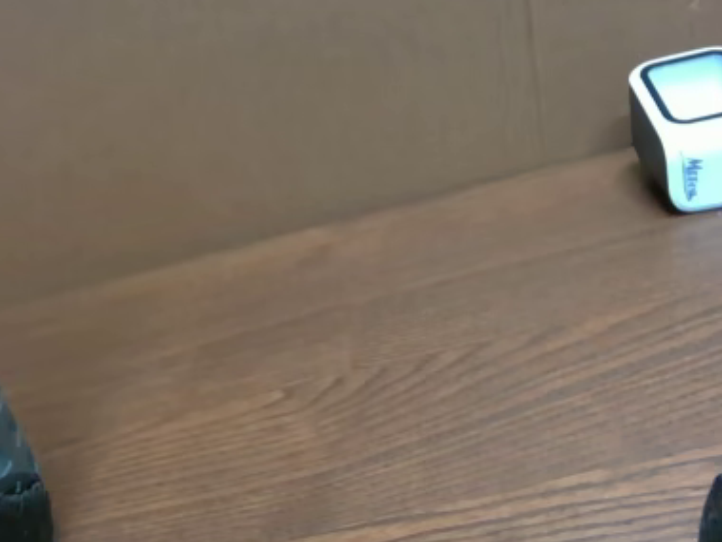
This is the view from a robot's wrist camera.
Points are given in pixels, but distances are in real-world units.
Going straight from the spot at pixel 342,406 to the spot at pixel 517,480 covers 0.121 m.
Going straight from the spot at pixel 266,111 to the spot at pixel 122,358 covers 0.262 m.
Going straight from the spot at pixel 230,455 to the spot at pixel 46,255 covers 0.408 m.
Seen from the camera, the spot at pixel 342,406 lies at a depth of 0.379 m.
